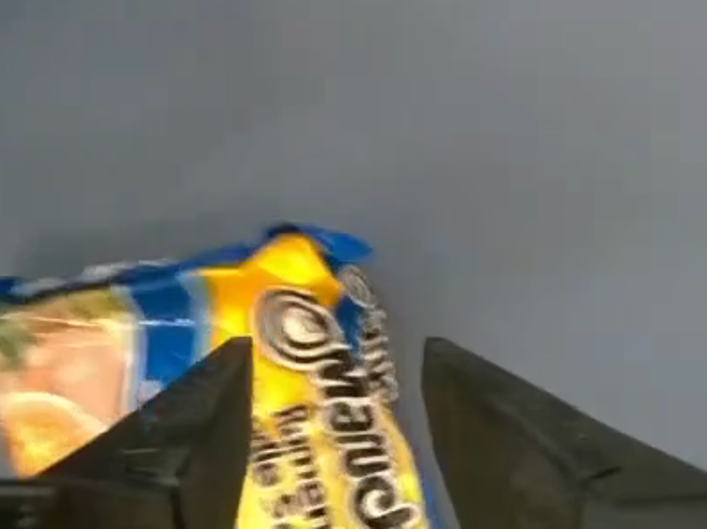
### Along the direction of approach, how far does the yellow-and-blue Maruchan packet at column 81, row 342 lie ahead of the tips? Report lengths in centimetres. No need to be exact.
3 centimetres.

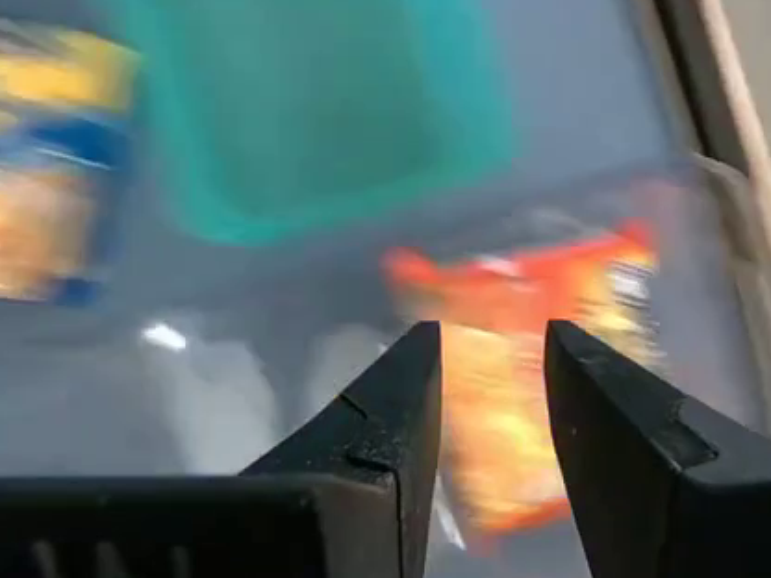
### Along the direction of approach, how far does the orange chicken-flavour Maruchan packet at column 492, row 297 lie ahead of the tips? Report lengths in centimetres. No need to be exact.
13 centimetres.

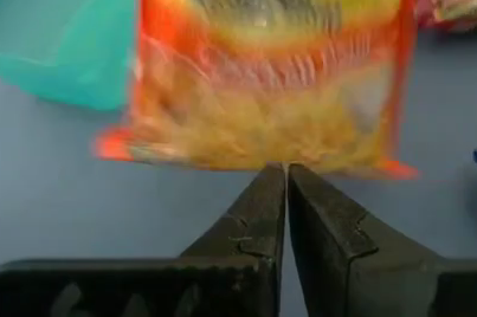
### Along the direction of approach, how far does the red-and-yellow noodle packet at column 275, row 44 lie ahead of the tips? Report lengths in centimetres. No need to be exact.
5 centimetres.

